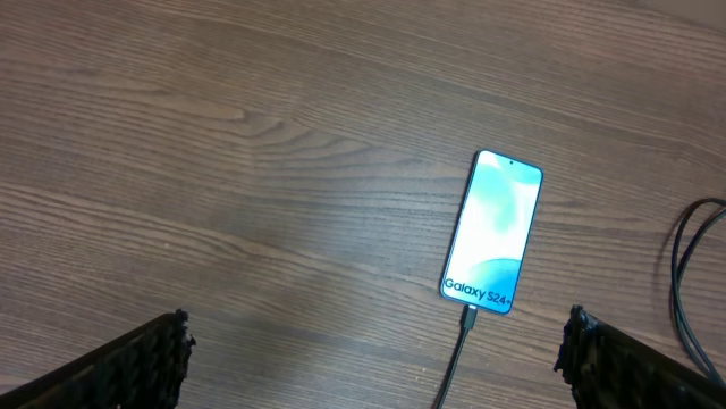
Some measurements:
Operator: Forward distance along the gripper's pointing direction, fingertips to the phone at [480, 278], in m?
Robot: 0.227 meters
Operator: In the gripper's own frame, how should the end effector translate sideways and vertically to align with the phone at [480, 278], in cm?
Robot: right by 11.6 centimeters, down by 15.5 centimeters
